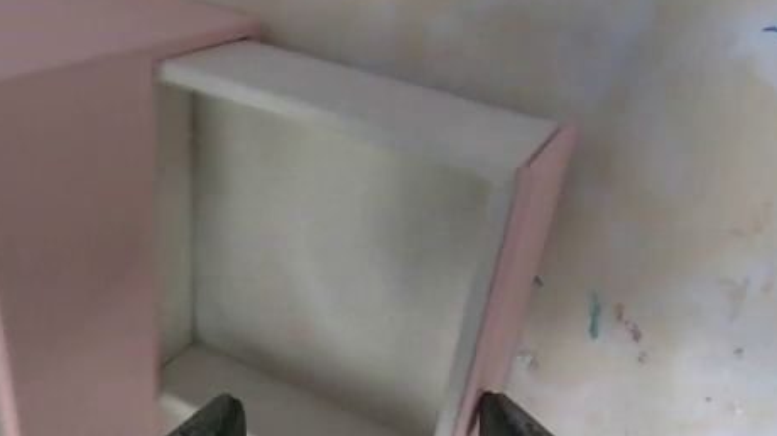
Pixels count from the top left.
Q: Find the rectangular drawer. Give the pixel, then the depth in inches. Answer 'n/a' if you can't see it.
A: <358, 87>, 5.7 in
